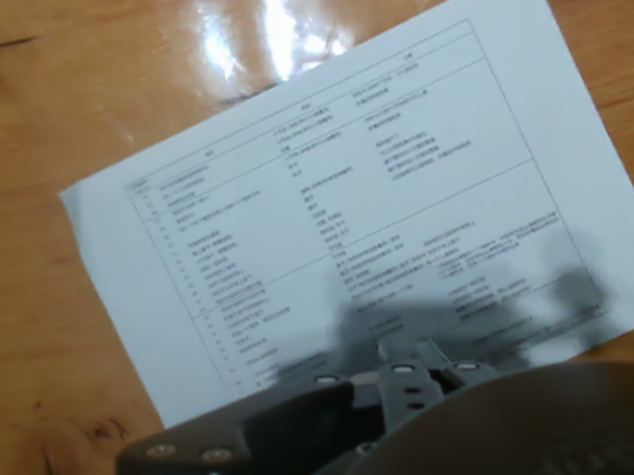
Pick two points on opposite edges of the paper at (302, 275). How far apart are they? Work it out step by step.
Actual size ≈ 29.9 cm
Opposite edges: (131, 355), (605, 134)
Size in pixels = √((605 − 131)² + (355 − 134)²) = 523 px
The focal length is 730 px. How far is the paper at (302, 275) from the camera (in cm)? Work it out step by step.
Distance from the camera = focal length × actual size / size in pixels = 730 × 29.9 / 523 = 41.7 cm
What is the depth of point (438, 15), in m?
0.41
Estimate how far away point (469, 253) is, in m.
0.42
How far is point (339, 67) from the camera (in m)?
0.42
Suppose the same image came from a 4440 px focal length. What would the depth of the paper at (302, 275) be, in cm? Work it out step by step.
Distance from the camera = focal length × actual size / size in pixels = 4440 × 29.9 / 523 = 253.8 cm
